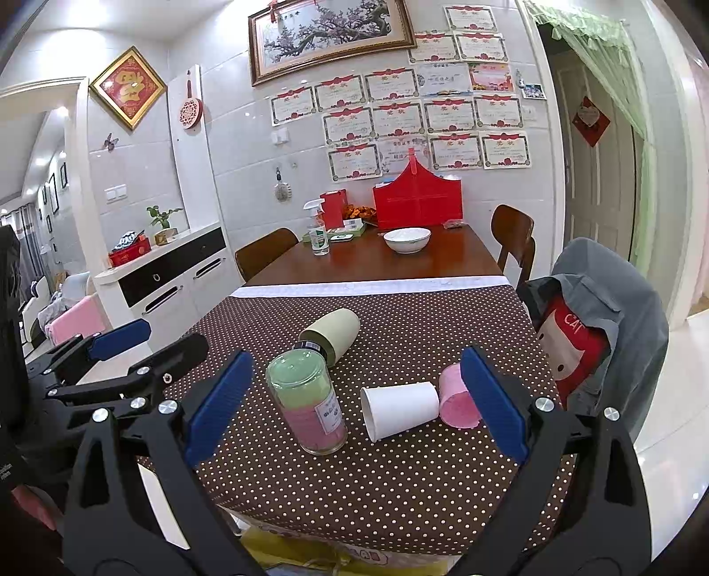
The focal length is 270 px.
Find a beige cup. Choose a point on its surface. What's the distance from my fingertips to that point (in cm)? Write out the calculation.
Where the fingertips would meet: at (358, 349), depth ≈ 12.9 cm
Beige cup: at (333, 332), depth ≈ 43.4 cm
Forward = object depth - fingertip depth = 43.4 - 12.9 = 30.5 cm
Right of the fingertips ≈ -3.8 cm
Down from the fingertips ≈ 5.8 cm
Distance = sqrt(forward^2 + right^2 + down^2) = sqrt(30.5^2 + (-3.8)^2 + 5.8^2) = 31.3 cm
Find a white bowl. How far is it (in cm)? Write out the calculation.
Location: (407, 239)
Edge pixels: (386, 243), (429, 239)
Apparent span = sqrt((429 - 386)^2 + (243 - 239)^2) = 43 px
True span ≈ 14.7 cm
Distance from the camera = focal length * true span / apparent span = 270 * 14.7 / 43 = 92.3 cm
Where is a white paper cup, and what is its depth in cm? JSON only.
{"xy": [401, 409], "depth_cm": 28.3}
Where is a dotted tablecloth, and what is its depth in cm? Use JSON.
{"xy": [399, 478], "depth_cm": 24.2}
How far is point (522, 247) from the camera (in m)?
0.840
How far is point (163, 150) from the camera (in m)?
1.433
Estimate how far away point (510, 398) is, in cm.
7.3
